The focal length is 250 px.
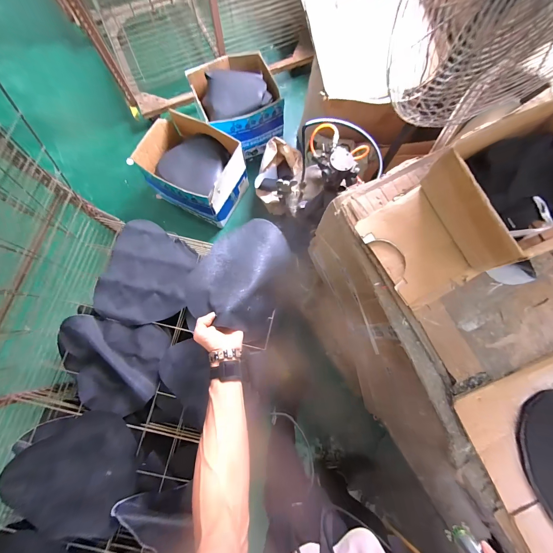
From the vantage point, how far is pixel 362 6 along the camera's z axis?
1.26m

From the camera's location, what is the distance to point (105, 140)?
174.9 cm

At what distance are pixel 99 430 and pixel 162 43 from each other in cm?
226.6

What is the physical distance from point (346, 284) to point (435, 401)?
1.267 feet

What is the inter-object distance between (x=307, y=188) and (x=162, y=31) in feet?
5.68

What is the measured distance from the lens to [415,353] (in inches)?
24.61

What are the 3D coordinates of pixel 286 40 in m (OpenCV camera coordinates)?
(0.077, -1.733, 1.830)

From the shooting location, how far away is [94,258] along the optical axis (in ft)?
3.08

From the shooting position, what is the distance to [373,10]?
1.27 meters

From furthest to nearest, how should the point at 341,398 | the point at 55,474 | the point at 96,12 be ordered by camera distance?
the point at 96,12 > the point at 341,398 > the point at 55,474

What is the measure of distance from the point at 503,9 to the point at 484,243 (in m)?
0.59

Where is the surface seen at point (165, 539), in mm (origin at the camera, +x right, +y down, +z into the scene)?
(-317, 750, 713)

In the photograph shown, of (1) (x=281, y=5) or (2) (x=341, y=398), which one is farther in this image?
(1) (x=281, y=5)

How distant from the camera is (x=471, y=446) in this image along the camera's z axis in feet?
1.86

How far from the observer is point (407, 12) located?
113.2cm

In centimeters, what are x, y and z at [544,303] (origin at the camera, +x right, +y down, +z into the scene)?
(64.9, 6.6, 60.5)

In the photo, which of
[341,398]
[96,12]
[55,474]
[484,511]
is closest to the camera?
[484,511]

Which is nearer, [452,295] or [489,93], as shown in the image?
[452,295]

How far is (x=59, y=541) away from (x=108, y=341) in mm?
552

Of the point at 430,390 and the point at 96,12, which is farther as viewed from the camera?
the point at 96,12

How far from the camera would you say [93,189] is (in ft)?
5.33

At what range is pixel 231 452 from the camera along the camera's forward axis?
391 millimetres

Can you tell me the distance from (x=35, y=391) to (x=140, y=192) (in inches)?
48.39
